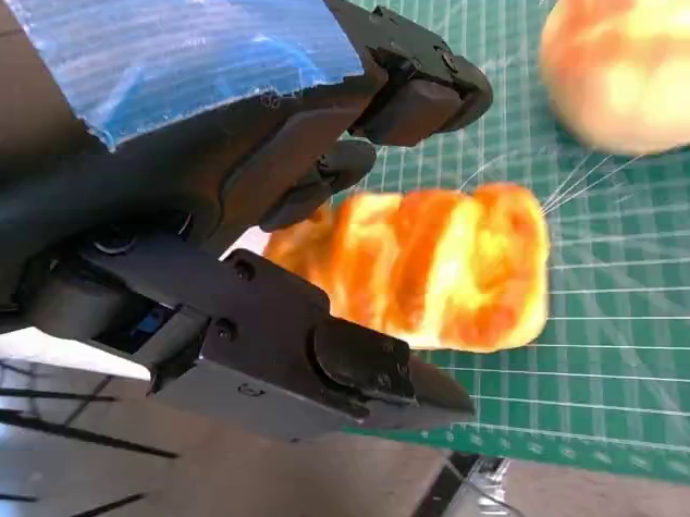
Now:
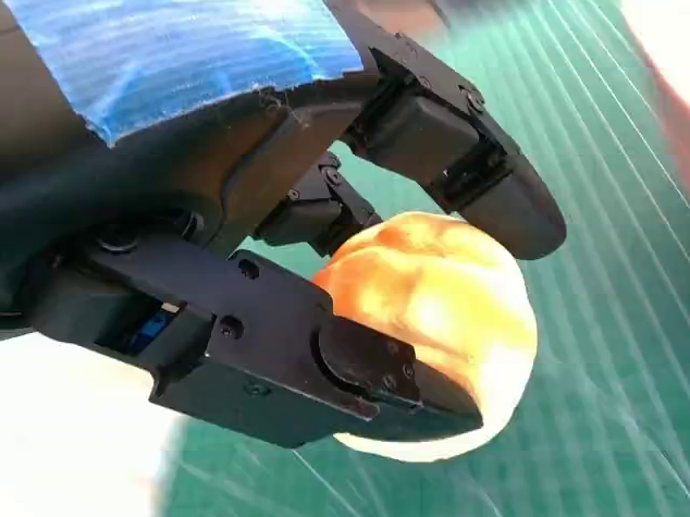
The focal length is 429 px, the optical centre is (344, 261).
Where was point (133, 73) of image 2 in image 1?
moved
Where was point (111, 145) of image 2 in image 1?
on the gripper
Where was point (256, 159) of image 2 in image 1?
on the gripper
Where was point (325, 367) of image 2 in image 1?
on the gripper
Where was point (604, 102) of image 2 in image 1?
out of view
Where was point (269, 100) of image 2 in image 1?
on the gripper
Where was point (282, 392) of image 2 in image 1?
on the gripper
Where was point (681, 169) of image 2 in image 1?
out of view
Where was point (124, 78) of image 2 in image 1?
moved
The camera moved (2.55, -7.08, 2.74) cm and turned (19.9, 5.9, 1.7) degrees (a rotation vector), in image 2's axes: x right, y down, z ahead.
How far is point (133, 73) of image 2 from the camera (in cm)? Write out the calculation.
Match in image 1: it moved, so can't triangulate
Depth ≈ 5.4 cm
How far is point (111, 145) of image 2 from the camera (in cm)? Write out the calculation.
Match in image 1: it moves with the camera, so can't triangulate
Depth ≈ 5.3 cm
